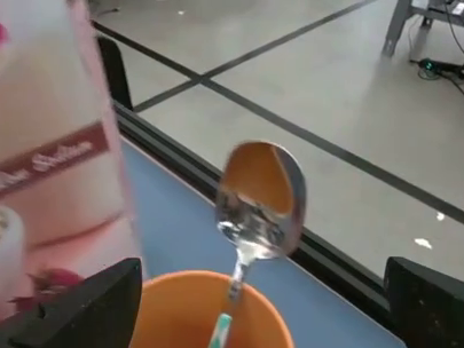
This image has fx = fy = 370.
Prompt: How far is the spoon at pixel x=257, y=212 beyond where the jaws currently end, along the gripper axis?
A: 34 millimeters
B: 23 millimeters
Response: A

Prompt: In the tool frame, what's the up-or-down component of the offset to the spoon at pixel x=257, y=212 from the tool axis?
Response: Up: 5 millimeters

